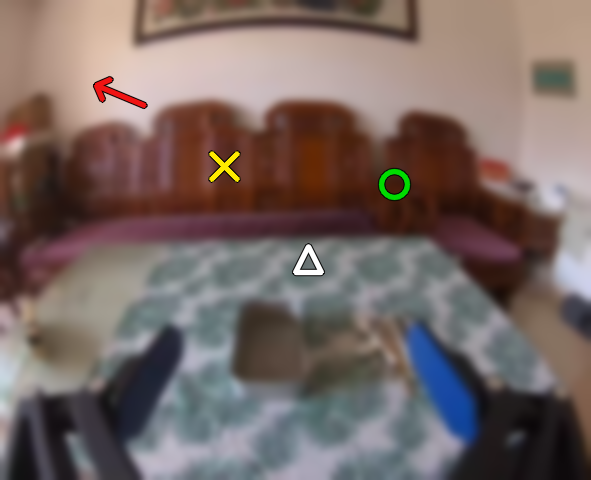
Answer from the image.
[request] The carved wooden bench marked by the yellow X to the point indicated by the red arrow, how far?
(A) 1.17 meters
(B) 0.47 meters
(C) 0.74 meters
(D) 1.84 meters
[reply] A
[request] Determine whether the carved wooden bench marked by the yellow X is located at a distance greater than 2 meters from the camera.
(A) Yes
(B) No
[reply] B
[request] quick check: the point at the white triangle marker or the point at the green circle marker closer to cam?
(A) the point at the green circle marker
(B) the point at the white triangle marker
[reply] B
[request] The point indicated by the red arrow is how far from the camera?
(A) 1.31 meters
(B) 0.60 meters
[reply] A
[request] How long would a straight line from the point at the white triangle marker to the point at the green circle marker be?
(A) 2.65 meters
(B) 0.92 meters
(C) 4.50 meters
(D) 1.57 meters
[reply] B
